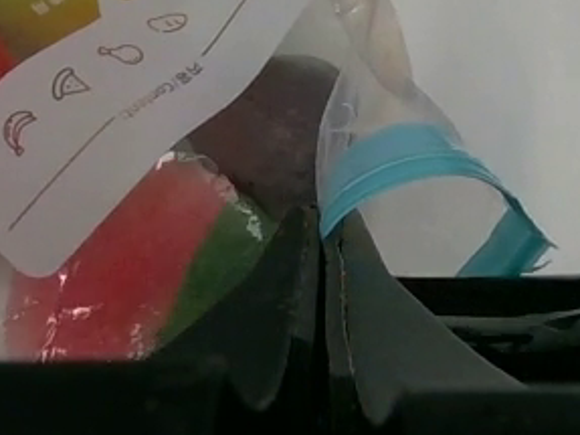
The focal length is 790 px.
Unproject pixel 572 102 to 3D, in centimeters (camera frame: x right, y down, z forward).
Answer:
(12.9, -5.2, 35.1)

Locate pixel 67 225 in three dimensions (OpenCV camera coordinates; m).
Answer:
(-0.042, 0.001, 0.154)

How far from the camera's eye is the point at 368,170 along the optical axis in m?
0.14

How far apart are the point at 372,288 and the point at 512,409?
7.0cm

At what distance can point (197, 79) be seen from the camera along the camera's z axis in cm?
15.8

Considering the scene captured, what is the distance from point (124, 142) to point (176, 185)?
2.3 cm

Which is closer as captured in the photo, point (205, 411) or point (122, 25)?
point (205, 411)

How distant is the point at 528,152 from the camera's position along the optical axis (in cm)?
33.5

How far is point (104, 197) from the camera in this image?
0.15 m

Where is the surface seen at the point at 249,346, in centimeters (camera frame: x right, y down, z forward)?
(-0.4, 1.3, 8.6)

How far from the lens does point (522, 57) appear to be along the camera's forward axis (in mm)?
341

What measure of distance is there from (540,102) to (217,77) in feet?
0.73

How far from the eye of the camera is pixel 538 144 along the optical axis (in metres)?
0.34

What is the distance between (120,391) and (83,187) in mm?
123

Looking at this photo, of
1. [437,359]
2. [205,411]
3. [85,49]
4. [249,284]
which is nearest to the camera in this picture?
[205,411]

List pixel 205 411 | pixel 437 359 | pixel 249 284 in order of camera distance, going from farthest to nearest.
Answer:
1. pixel 249 284
2. pixel 437 359
3. pixel 205 411

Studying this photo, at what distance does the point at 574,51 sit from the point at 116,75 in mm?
264

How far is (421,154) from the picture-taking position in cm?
14.1

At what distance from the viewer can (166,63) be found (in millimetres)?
159

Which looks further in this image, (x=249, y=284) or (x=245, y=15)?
(x=245, y=15)

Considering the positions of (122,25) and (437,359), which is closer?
(437,359)

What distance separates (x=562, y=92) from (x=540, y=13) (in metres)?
0.04

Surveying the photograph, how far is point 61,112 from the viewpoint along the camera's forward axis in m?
0.15
